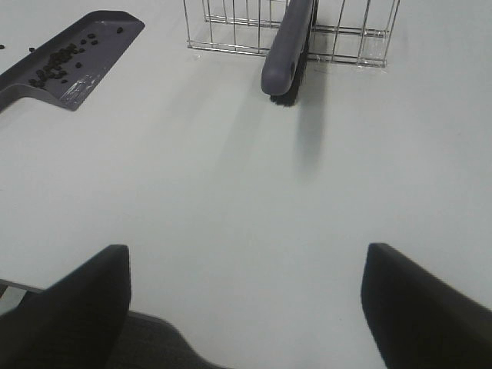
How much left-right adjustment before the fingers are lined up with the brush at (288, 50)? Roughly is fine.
0.05 m right
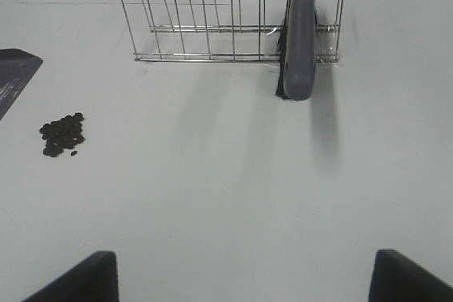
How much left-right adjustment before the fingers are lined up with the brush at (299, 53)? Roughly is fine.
0.06 m right
